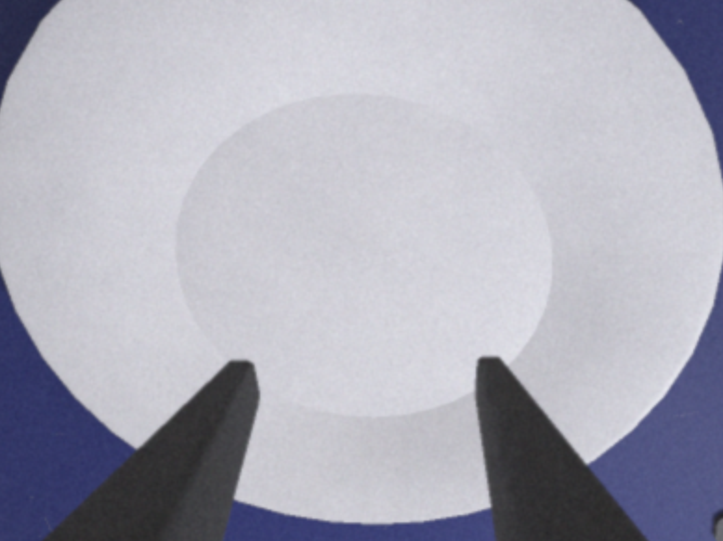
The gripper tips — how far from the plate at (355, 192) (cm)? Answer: That's about 8.0 centimetres.
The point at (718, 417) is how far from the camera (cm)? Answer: Looks like 23.3 centimetres.
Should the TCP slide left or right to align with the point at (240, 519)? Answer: I'm going with left.
